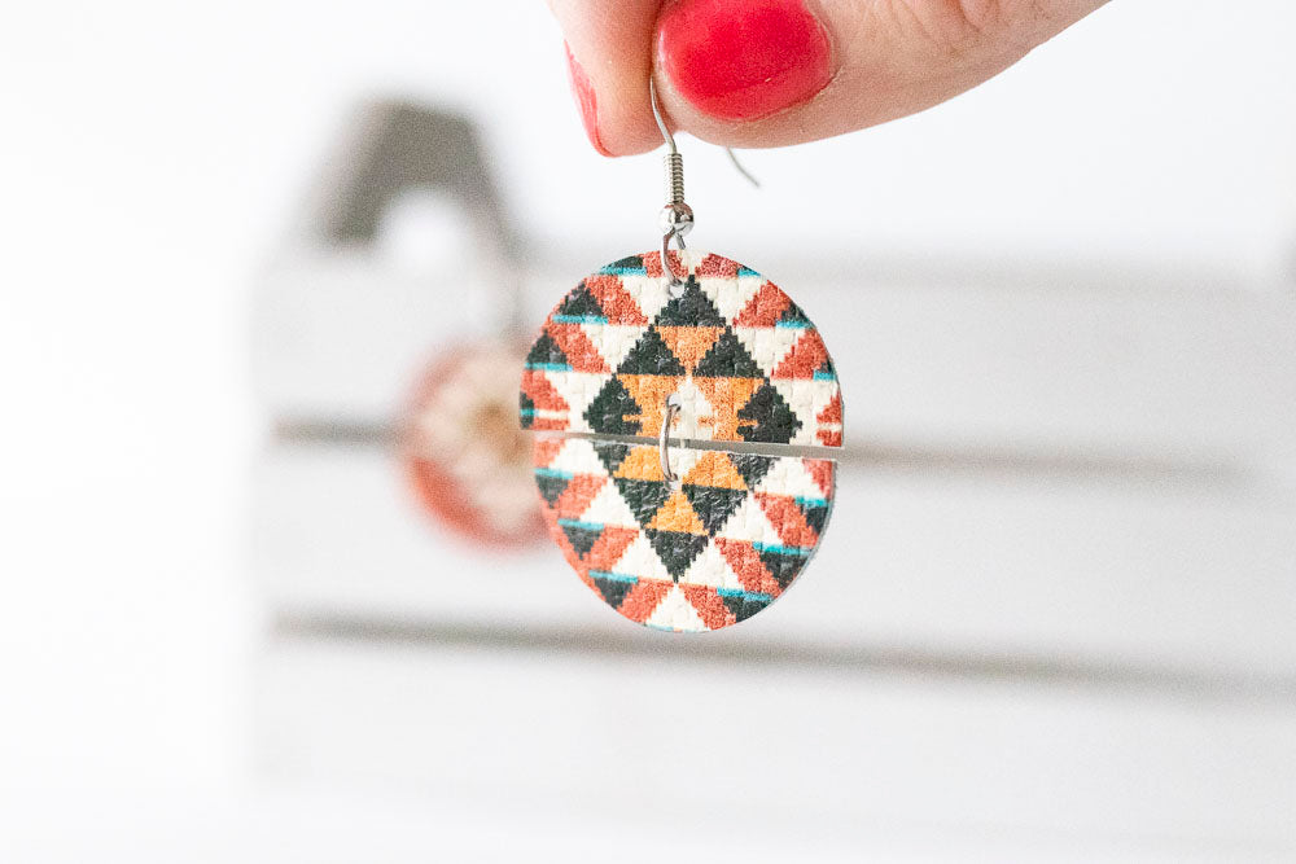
Operator: Give me the depth of the earring hook located at (671, 137). (in inches)
Robot: 6.1 inches
Operator: distance camera the silver ear wire located at (674, 194)
(in inches)
Robot: 6.2 inches
Operator: Where along the depth axis is the earring located at (695, 397), counting from the camera? (in inches)
Robot: 6.1 inches
Operator: Roughly how far is pixel (686, 591) from the earring hook located at (671, 137) in the actual scene? (in inches)
Robot: 1.8 inches
Operator: Work out how far pixel (775, 529) is from the camera's viewpoint. (in inches)
Robot: 6.1 inches
Operator: Work out how far pixel (686, 591) is from the camera's viewpoint. (in inches)
Robot: 6.2 inches
Operator: What is the depth value of pixel (561, 417)? (in inches)
Robot: 6.4 inches
